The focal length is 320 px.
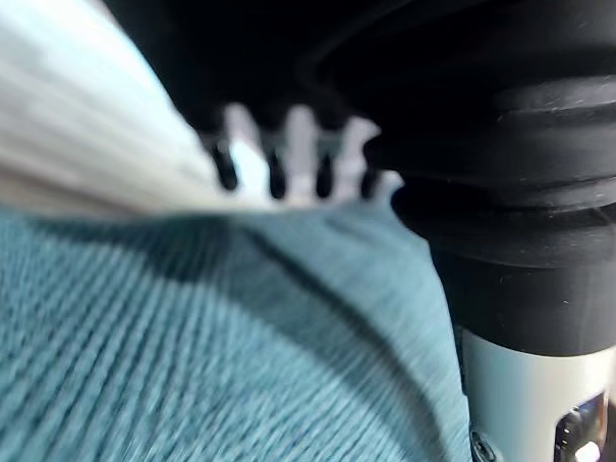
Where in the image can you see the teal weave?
(186, 358)

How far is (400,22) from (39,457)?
0.401 ft

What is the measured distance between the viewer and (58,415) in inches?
3.14

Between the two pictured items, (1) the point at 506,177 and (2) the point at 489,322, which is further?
(2) the point at 489,322

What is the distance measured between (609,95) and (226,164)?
12.7 centimetres

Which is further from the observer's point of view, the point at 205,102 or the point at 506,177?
the point at 205,102

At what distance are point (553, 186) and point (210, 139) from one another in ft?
0.377

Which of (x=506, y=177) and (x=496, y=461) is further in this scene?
(x=496, y=461)

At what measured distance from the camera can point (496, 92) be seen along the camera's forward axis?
5.7cm

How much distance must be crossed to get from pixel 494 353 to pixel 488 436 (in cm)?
3.8

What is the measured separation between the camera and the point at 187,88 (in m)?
0.102

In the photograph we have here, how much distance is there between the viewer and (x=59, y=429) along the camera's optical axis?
7.8cm

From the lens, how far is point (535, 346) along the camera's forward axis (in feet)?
0.269

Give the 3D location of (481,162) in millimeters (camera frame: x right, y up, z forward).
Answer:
(33, 13, 61)

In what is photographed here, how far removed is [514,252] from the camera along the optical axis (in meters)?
0.065

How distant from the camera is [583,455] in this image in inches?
3.56

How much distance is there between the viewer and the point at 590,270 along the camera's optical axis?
6.9cm

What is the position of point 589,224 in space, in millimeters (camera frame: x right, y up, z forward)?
(55, 1, 61)
